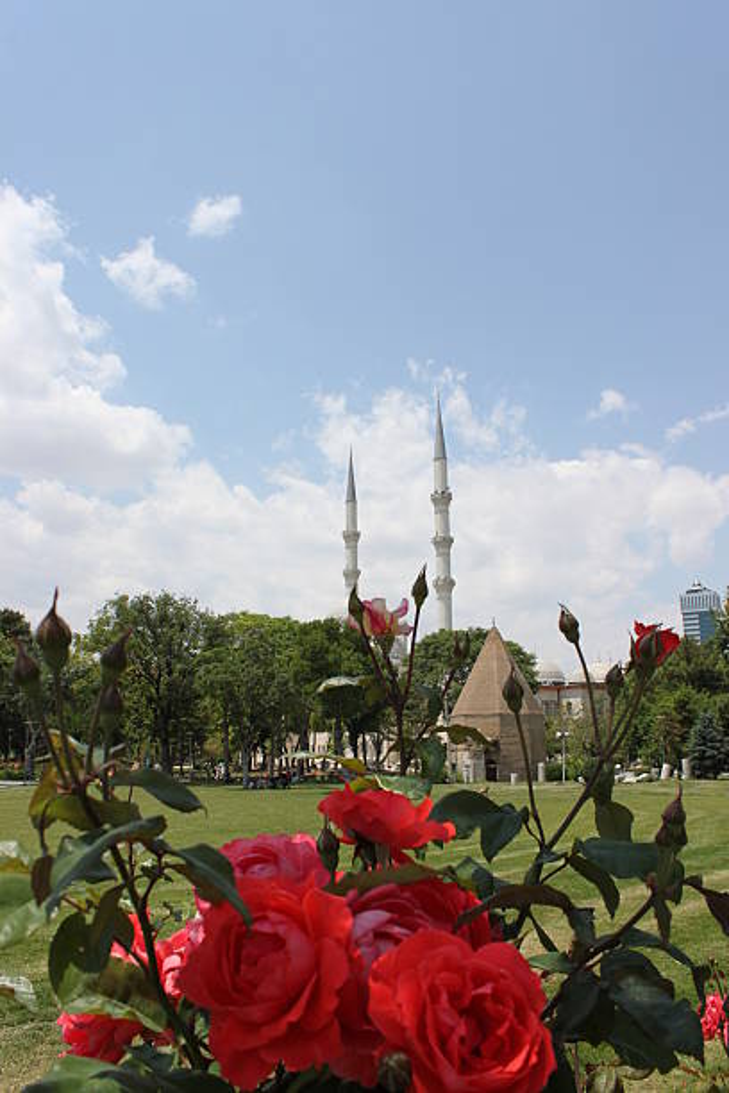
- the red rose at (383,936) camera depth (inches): 28.5
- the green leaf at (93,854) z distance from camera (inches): 28.2
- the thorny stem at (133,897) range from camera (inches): 28.7
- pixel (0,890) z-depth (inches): 28.9
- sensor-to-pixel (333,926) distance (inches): 28.3
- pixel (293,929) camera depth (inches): 28.3
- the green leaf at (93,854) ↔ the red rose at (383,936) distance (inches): 6.3
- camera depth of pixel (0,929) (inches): 28.6
